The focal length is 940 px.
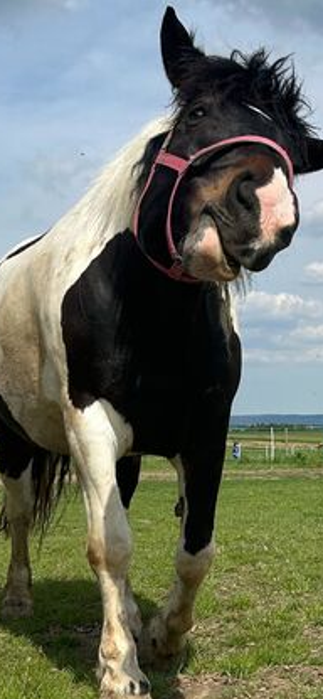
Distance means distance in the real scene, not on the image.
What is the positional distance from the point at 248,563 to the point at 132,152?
620 centimetres

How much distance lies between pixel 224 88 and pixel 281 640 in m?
3.81

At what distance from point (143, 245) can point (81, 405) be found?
936 mm

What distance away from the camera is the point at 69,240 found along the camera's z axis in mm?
5438

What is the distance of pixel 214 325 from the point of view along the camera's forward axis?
5.05 metres

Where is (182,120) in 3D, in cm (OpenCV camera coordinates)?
(10, -108, 436)

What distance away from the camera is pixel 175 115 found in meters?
4.52

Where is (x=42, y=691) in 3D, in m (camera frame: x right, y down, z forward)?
(-0.63, 1.82, 5.18)

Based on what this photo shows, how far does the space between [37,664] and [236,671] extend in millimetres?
1211

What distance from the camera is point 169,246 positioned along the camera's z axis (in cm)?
432

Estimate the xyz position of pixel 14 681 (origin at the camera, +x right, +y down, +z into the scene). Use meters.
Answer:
(-0.82, 1.85, 5.43)

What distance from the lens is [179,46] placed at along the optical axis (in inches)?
180

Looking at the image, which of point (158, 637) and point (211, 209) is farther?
point (158, 637)

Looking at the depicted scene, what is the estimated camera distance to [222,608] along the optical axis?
7621 mm

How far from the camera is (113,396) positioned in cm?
490

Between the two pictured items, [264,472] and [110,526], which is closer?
[110,526]

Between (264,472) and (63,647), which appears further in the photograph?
(264,472)

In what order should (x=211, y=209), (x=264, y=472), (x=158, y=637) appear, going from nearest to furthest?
1. (x=211, y=209)
2. (x=158, y=637)
3. (x=264, y=472)

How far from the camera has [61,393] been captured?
5.28 metres

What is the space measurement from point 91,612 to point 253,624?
1430 millimetres

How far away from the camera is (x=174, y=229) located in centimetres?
429

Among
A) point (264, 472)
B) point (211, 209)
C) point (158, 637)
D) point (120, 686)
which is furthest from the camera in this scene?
point (264, 472)

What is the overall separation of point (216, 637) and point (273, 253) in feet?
12.2
